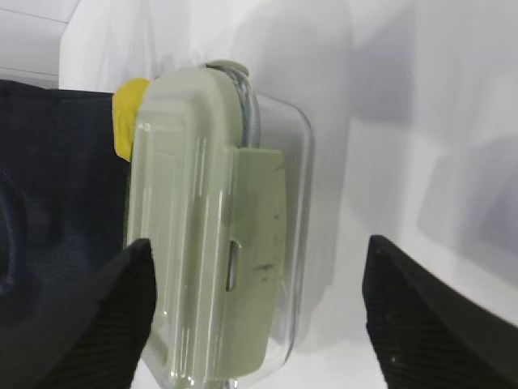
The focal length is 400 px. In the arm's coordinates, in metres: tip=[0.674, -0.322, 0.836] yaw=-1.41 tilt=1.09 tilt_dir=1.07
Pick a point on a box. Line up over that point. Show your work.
Box: at (210, 235)
Spot straight below the gripper: (381, 257)
Gap right in the image: about -0.028 m
Gap up in the image: about 0.009 m
Image right, in the arm's axes = (cos(yaw), sin(yaw)) = (cos(-1.41), sin(-1.41)) = (0.160, -0.987)
Image up, in the arm's axes = (-sin(yaw), cos(yaw)) = (0.987, 0.160)
Move = gap right * image right + gap up * image up = -0.028 * (0.160, -0.987) + 0.009 * (0.987, 0.160) = (0.004, 0.029) m
Goal = tip + move = (0.674, -0.322) + (0.004, 0.029) = (0.678, -0.293) m
Distance to move = sqrt(0.004^2 + 0.029^2) = 0.029 m
Lined up before moving (within 0.02 m)? 0.029 >= 0.02, so no
